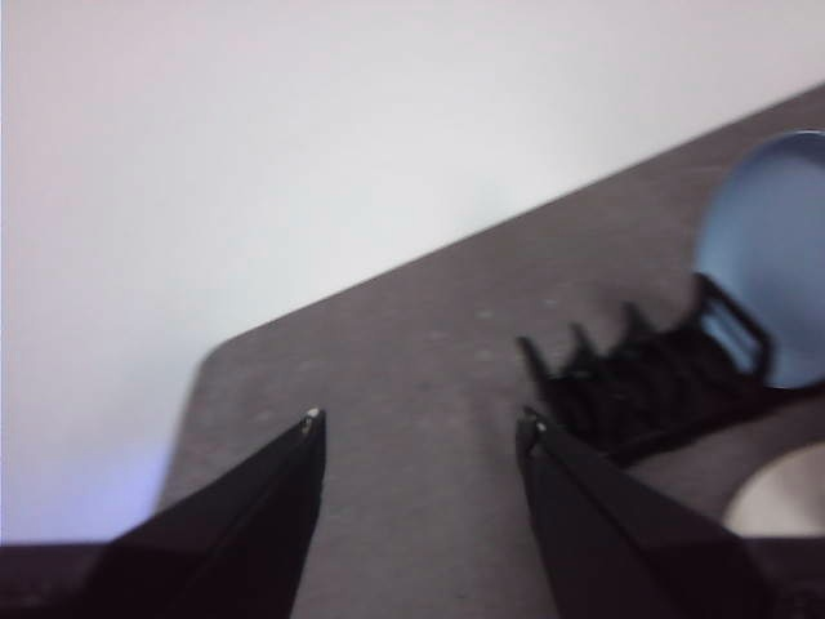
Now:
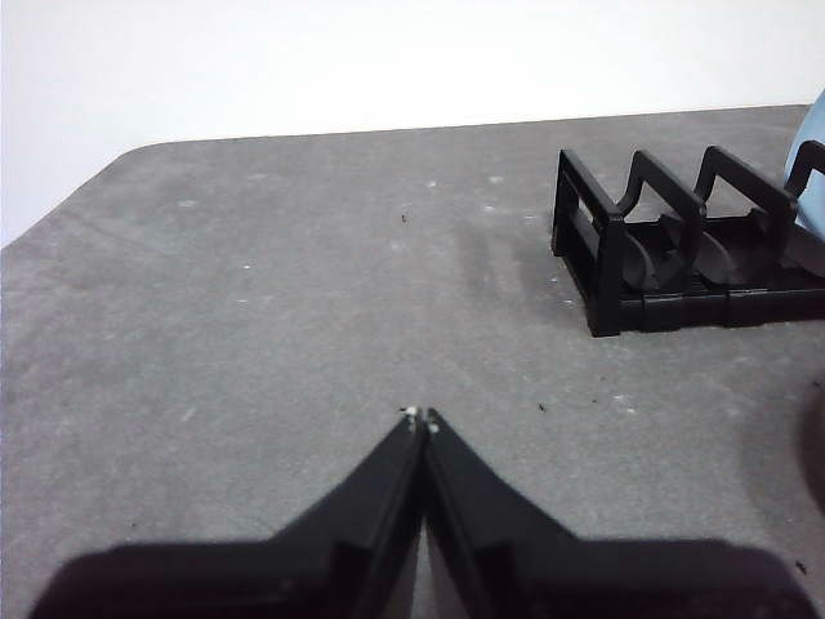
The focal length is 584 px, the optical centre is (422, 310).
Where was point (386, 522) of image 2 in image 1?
on the gripper
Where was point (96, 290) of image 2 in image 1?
hidden
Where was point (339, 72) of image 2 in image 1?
[336, 246]
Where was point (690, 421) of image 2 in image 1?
hidden
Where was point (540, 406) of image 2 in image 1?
hidden
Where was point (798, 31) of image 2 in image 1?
[703, 68]
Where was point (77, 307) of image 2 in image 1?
hidden
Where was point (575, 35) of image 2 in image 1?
[511, 149]
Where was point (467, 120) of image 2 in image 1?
[449, 240]
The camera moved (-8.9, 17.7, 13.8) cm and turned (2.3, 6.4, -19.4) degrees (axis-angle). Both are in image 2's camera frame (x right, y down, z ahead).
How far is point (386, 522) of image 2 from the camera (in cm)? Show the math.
In image 1: it moves with the camera, so can't triangulate
Estimated depth ≈ 8.3 cm
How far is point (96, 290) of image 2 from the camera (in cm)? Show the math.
In image 1: hidden, so can't triangulate
Estimated depth ≈ 42.9 cm
